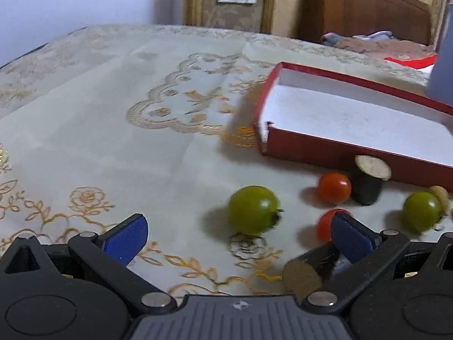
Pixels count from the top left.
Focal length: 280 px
Should the operator aim the camera further right or left to frame the patterned cloth at pixel (x=91, y=131) in the middle?
left
Which way should the patterned cloth at pixel (x=91, y=131) slide to get closer to the centre of the photo, left or right?
right
To slide the empty red tray at pixel (x=303, y=153) toward the centre of the photo, which side of it should you push on, right or left?
right
